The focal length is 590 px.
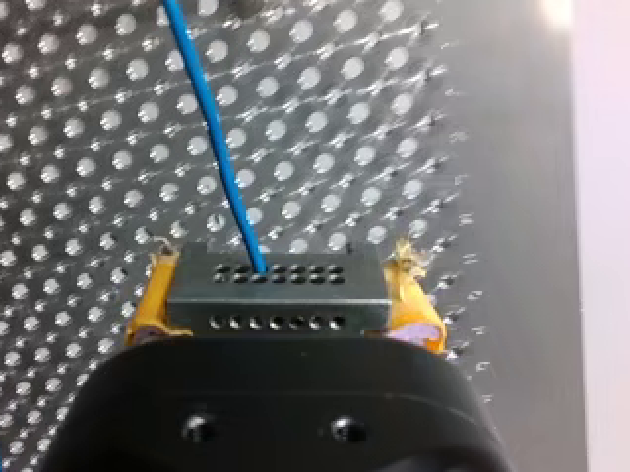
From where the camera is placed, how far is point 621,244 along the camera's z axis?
0.292m

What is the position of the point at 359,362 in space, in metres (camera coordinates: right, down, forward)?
(0.006, 0.018, 0.083)

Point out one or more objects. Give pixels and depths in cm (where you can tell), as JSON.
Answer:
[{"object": "connector", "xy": [272, 286], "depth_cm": 11.7}, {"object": "cable", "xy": [209, 128]}]

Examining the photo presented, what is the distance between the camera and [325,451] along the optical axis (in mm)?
69

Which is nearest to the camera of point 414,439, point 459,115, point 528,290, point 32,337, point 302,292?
point 414,439

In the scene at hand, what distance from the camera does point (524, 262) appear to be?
0.971ft

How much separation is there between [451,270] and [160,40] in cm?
18.0

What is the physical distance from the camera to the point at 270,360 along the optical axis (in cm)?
8.2

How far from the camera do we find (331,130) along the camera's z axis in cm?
28.2

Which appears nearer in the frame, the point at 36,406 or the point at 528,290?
the point at 528,290

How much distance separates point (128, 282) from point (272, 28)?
152mm

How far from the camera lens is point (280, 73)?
0.276m

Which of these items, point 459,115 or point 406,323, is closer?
point 406,323

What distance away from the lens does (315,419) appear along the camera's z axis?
2.87 inches

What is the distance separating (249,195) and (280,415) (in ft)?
0.748

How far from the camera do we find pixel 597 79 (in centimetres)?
26.9

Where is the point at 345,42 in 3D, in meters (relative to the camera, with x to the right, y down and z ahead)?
(0.014, -0.088, 0.270)

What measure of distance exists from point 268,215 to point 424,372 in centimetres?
22.1
